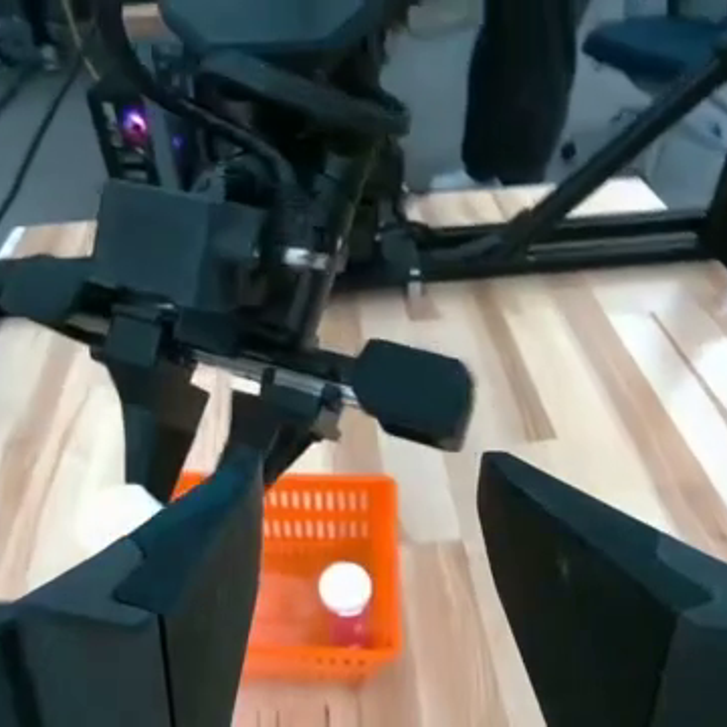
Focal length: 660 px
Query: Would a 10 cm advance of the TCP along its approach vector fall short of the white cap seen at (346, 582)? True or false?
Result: true
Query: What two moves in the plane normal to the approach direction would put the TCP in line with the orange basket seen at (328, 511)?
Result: left: 0.5 cm and down: 16.8 cm
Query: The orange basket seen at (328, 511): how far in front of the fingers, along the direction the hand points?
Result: 25.7 cm
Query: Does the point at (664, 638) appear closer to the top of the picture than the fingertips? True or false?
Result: false
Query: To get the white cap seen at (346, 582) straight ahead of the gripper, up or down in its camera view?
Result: down
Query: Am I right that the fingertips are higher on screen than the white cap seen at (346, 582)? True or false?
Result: true
